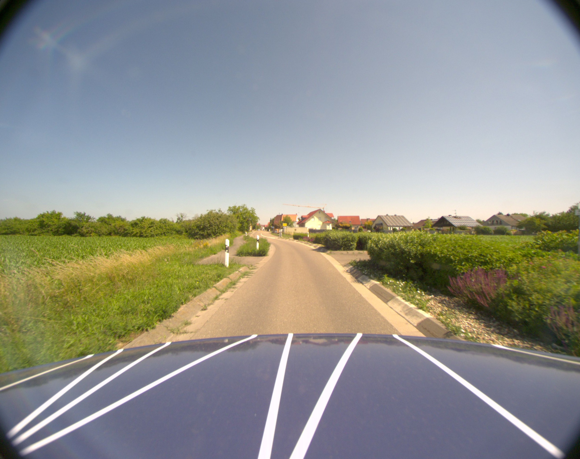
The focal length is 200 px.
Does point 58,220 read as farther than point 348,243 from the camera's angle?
Yes

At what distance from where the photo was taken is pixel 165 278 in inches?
243

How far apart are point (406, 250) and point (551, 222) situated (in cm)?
9973

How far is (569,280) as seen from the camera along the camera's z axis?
3.46 meters

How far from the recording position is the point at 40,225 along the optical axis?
5390 centimetres

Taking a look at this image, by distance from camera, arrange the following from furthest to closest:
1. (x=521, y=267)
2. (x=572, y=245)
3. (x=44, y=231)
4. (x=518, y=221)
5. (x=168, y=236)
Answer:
(x=518, y=221) → (x=44, y=231) → (x=168, y=236) → (x=572, y=245) → (x=521, y=267)

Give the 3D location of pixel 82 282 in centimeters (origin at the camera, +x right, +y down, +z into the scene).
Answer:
(-493, 120, 481)

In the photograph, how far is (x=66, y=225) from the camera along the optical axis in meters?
53.2

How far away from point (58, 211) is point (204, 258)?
2965 inches

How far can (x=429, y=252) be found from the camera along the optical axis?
5315mm

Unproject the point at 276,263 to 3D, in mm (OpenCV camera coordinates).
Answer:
(-761, 1603, 10354)

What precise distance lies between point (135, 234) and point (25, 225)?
47.8 metres

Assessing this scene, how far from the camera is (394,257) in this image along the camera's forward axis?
219 inches

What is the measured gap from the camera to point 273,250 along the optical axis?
16.5 metres

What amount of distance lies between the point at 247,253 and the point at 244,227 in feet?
184

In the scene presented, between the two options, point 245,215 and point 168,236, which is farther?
point 245,215

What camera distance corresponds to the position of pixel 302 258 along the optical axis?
11797 millimetres

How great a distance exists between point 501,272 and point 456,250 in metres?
0.85

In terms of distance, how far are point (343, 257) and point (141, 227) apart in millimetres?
53160

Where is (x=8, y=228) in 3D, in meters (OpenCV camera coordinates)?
(-87.67, -1.16, 63.14)

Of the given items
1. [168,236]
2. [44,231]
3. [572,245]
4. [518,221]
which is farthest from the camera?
[518,221]

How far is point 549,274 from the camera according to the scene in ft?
11.8
